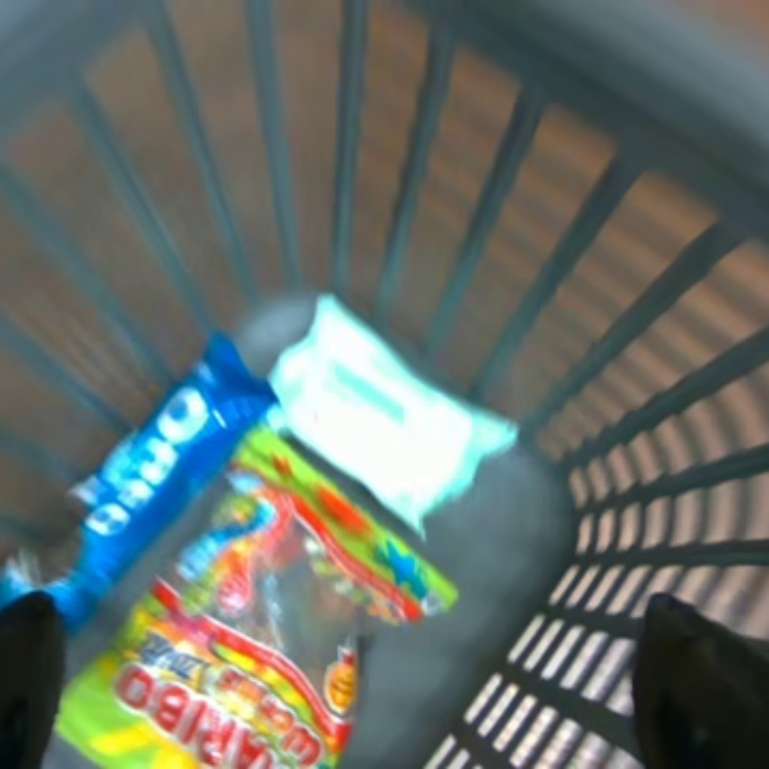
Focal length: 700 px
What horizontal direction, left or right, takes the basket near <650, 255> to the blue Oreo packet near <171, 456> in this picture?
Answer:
left
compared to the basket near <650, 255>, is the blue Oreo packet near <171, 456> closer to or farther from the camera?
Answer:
farther
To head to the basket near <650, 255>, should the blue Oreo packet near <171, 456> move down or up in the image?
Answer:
up
